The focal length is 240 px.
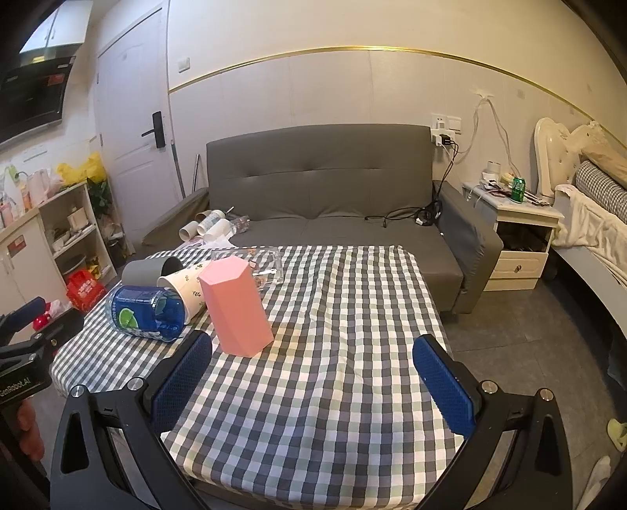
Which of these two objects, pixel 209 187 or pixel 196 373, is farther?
pixel 209 187

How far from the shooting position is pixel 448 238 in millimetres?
870

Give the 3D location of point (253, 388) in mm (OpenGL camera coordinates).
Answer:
(-60, -125, -214)

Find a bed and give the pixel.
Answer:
(596, 220)

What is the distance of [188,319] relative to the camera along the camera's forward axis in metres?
0.281

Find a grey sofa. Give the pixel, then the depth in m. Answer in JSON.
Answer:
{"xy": [321, 188], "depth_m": 1.120}

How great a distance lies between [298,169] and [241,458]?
1.143 meters

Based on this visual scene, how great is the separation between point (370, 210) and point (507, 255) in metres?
0.734

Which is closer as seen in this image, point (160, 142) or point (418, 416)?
point (418, 416)

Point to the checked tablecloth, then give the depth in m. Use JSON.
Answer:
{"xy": [333, 373], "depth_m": 0.219}

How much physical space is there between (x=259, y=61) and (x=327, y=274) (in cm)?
126.8

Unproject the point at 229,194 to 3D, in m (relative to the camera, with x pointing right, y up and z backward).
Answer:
(-0.449, 0.371, -1.210)

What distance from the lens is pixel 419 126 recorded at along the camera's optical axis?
3.089ft

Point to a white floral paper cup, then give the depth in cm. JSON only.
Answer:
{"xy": [184, 288], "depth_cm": 27.5}

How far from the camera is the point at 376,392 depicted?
199 millimetres

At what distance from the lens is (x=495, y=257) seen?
1.979ft

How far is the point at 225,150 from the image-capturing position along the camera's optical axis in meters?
1.135

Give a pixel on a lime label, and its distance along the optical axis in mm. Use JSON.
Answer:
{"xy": [147, 312], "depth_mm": 236}

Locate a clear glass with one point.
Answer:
[259, 265]

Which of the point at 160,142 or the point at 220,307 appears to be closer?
the point at 220,307

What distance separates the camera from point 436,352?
8.3 centimetres

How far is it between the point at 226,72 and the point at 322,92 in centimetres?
57.0

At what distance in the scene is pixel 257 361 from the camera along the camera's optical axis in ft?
0.801
